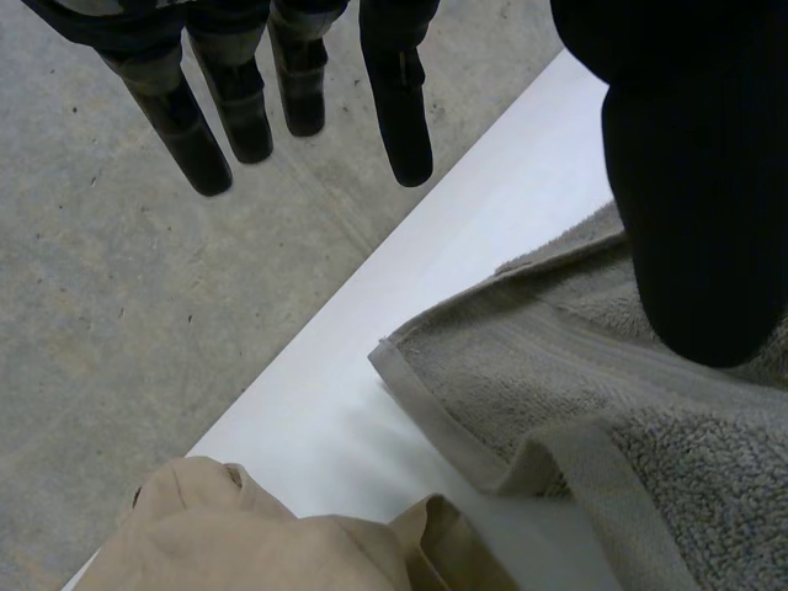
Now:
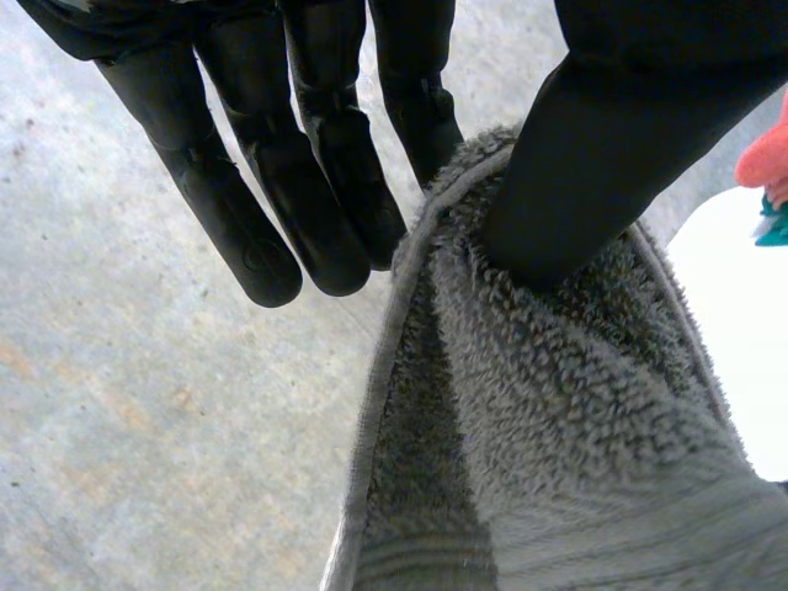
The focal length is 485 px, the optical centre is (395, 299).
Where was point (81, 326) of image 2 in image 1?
out of view
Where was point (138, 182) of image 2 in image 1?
out of view
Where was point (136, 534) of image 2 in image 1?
out of view
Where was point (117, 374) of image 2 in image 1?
out of view
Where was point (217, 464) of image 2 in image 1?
out of view
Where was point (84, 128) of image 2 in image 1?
out of view
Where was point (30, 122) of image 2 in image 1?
out of view
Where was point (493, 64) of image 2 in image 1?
out of view
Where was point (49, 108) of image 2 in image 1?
out of view
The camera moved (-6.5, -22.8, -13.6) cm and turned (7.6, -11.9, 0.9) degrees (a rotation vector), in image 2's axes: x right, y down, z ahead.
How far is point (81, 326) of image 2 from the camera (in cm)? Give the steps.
In image 1: out of view, so can't triangulate
Depth by eye ~ 60.4 cm
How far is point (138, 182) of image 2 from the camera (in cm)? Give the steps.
In image 1: out of view, so can't triangulate
Depth by eye ~ 64.1 cm
